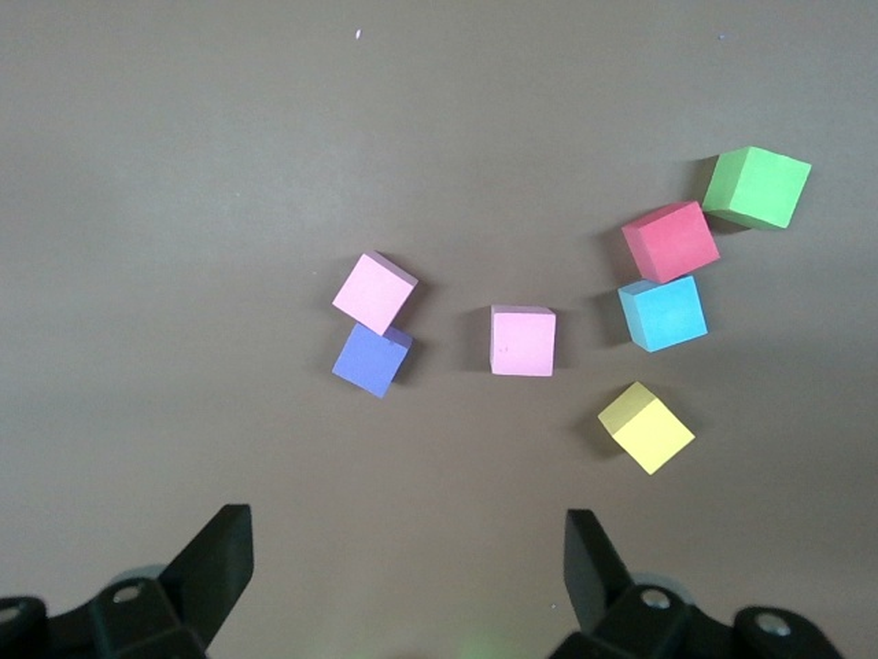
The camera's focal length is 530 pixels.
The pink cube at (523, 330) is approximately 6.1 cm in width.
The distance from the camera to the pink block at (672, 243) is 50.5 cm.
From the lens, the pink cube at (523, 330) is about 52.6 cm away.
